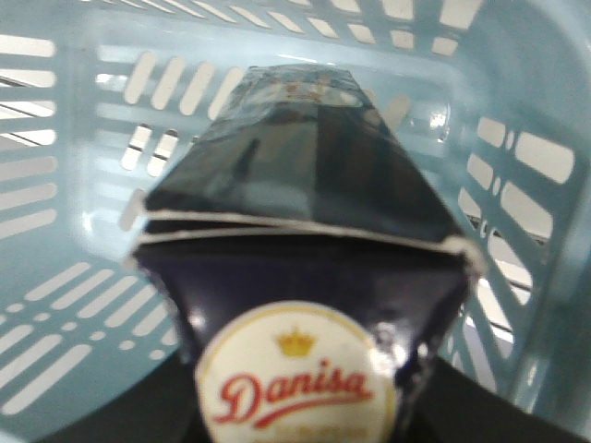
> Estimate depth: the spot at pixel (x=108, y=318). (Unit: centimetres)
Its depth is about 24.9 cm.
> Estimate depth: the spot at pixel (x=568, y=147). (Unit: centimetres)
Its depth is about 11.4 cm.
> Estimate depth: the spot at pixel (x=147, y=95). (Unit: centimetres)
Its depth is about 26.9 cm.
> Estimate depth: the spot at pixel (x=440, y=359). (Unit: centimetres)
Its depth is about 8.4 cm.
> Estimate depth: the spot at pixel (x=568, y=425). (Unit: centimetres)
Its depth is about 10.6 cm.
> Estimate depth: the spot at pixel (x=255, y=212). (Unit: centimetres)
Its depth is about 6.9 cm.
